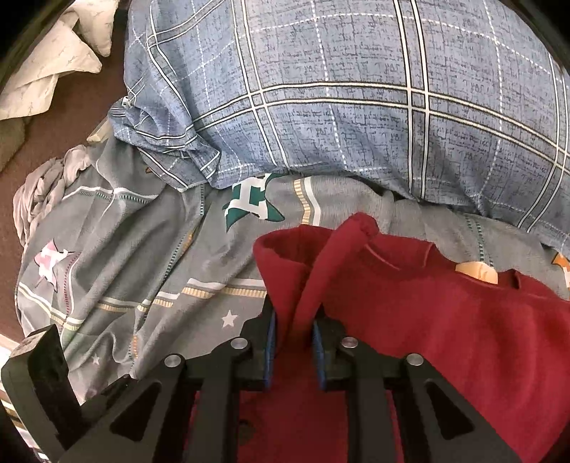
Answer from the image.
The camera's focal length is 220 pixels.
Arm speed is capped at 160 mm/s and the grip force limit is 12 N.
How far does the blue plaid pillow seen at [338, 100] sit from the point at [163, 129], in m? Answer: Roughly 0.231m.
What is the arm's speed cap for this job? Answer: The arm's speed is capped at 160 mm/s.
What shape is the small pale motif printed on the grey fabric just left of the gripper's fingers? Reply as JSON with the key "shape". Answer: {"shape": "star"}
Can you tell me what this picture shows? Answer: A black gripper is at a crumpled dark red cloth lying on grey star-patterned bedding, with a blue checked pillow behind it.
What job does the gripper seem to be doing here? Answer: Picking up or folding a garment
